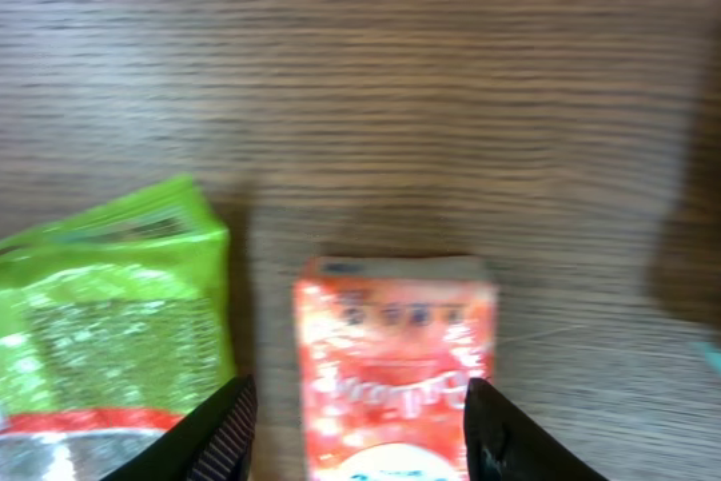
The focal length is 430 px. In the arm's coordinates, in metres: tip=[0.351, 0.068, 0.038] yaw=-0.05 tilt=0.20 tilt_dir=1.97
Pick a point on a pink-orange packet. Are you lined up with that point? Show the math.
Pink-orange packet: pixel (394, 314)
Where the gripper would land: (365, 353)
Gap right in the image ≈ 0.006 m
Gap up in the image ≈ 0.011 m
Image right, in the arm's axes = (cos(yaw), sin(yaw)) = (cos(-0.05), sin(-0.05)) = (0.999, -0.050)
Image up, in the arm's axes = (-sin(yaw), cos(yaw)) = (0.050, 0.999)
Move = gap right × image right + gap up × image up = 0.006 × (0.999, -0.050) + 0.011 × (0.050, 0.999) = (0.007, 0.011) m
New position = tip + move = (0.351, 0.068) + (0.007, 0.011) = (0.358, 0.079) m
Length of the move = √(0.007² + 0.011²) = 0.013 m
Lined up (within 0.02 m)? 0.013 < 0.02, so yes
